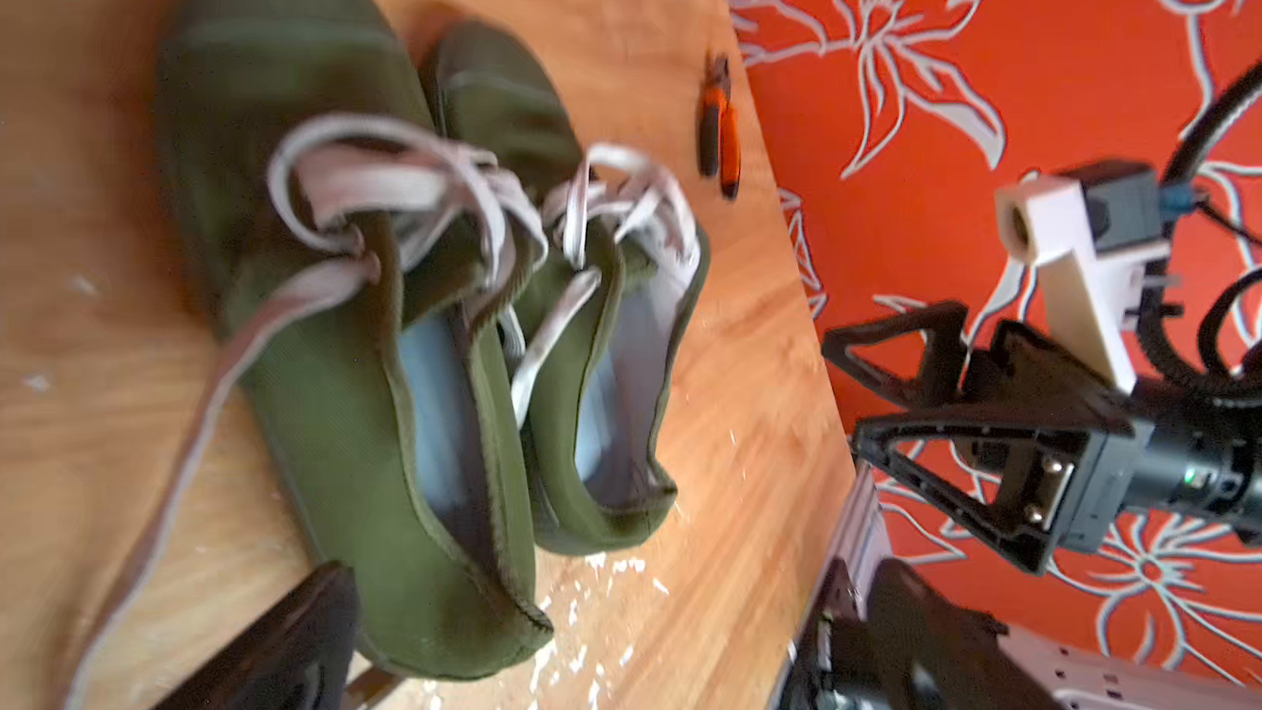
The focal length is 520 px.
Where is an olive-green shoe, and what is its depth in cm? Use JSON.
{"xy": [377, 388], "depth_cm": 16.4}
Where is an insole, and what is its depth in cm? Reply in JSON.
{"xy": [449, 436], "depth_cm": 19.2}
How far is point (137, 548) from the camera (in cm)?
15.4
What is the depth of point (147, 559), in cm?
15.6
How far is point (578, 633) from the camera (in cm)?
28.1
